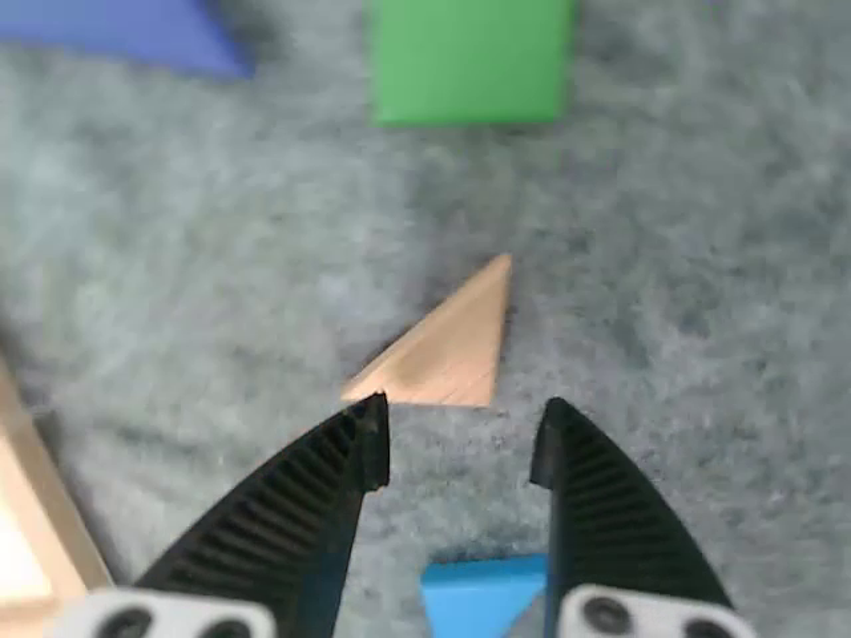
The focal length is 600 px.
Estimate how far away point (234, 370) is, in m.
0.141
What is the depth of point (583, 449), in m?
0.107
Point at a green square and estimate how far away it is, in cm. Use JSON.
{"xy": [472, 55], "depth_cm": 10.7}
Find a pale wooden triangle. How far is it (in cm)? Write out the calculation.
Location: (446, 354)
Edges: (420, 321), (489, 403)
Apparent size = √((489 - 420)² + (403 - 321)²) = 107 px
Physical size ≈ 2.4 cm
Distance from the camera = focal length · physical size / apparent size = 600 · 2.4 / 107 = 13.5 cm
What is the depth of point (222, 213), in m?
0.128
